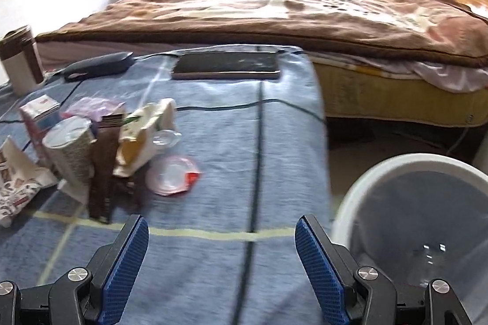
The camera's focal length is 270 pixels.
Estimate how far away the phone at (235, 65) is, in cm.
40.8
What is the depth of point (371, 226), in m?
0.231
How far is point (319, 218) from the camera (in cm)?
19.0
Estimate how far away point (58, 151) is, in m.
0.201
